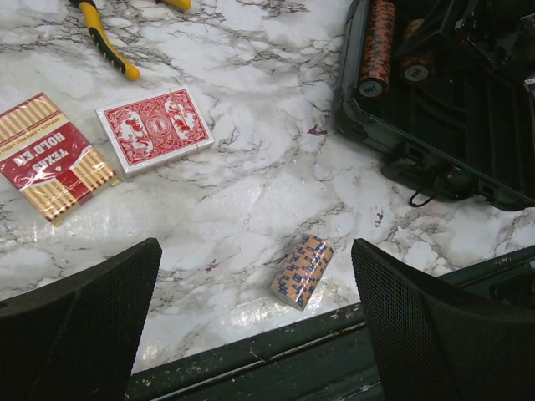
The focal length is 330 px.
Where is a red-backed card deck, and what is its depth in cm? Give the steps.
Location: (159, 129)
Edge pixels: (111, 143), (199, 111)
Size in the image = √((199 - 111)² + (143 - 111)²) = 94 px
Physical size ≈ 8.8 cm
Depth = focal length × physical size / size in the image = 330 × 8.8 / 94 = 30.9 cm
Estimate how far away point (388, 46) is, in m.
0.397
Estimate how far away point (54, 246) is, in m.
0.275
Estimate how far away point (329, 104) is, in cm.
41.5
